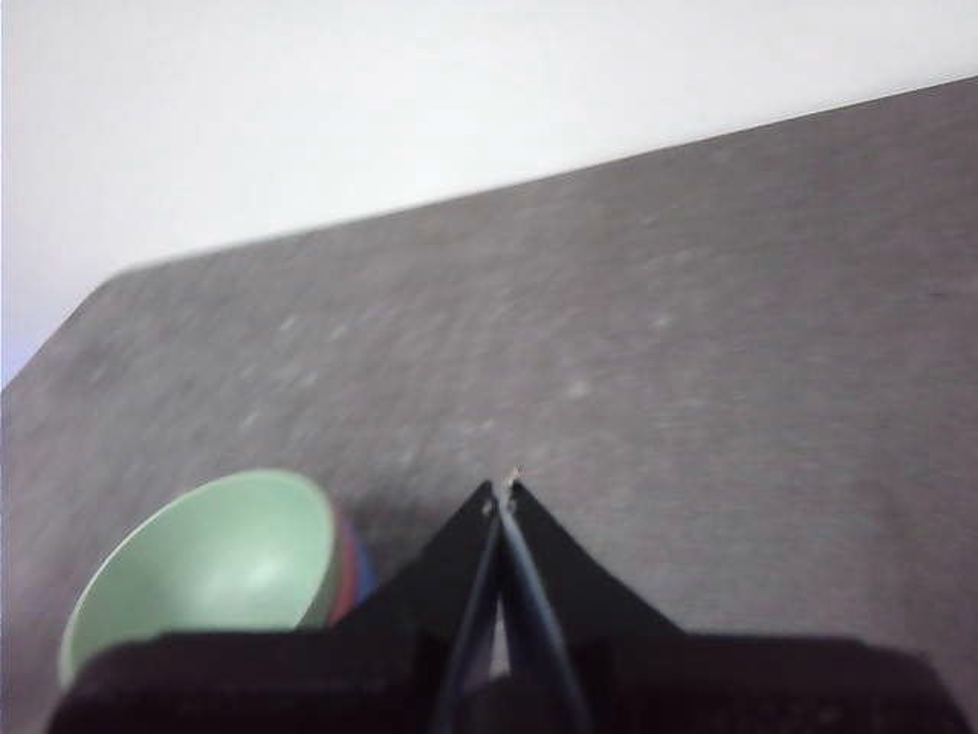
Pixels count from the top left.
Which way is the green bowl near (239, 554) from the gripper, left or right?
left
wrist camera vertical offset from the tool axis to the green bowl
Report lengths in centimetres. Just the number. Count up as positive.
-20.5
